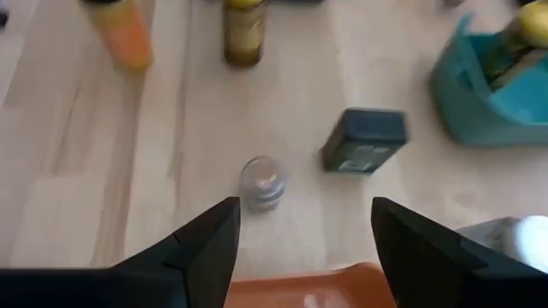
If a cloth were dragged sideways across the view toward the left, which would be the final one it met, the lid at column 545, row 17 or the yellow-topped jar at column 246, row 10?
The yellow-topped jar
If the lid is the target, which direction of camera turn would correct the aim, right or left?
Right
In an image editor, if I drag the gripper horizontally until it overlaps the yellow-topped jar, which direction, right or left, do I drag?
Left
